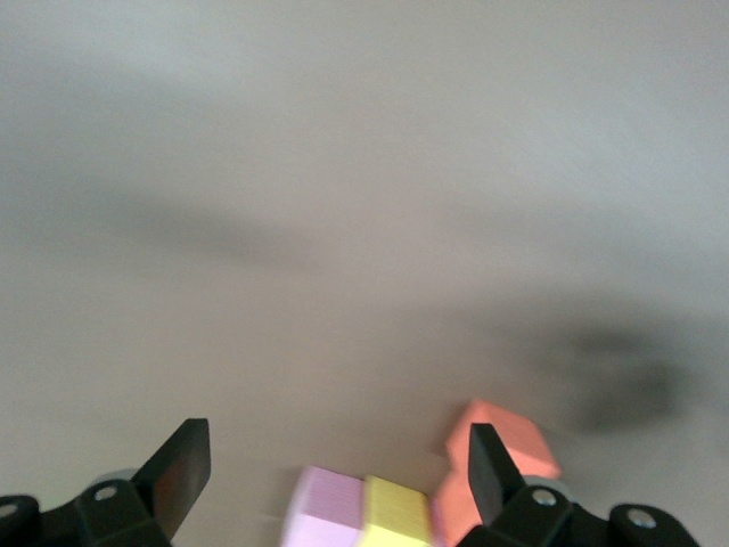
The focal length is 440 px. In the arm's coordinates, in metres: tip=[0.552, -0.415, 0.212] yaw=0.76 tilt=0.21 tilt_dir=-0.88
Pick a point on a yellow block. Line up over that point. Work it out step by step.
Yellow block: at (395, 509)
Where the gripper would land: (359, 274)
Error right in the picture ≈ 0.031 m
Error up in the picture ≈ -0.231 m
Picture right, in the arm's axes = (cos(yaw), sin(yaw)) = (cos(0.76), sin(0.76)) = (0.725, 0.689)
Picture up, in the arm's axes = (-sin(yaw), cos(yaw)) = (-0.689, 0.725)
Move = error right × picture right + error up × picture up = 0.031 × (0.725, 0.689) + (-0.231) × (-0.689, 0.725) = (0.182, -0.146) m
Goal = tip + move = (0.552, -0.415) + (0.182, -0.146) = (0.734, -0.561) m
Length of the move = √(0.182² + (-0.146)²) = 0.233 m
Lined up before moving (within 0.02 m)? 0.233 ≥ 0.02, so no
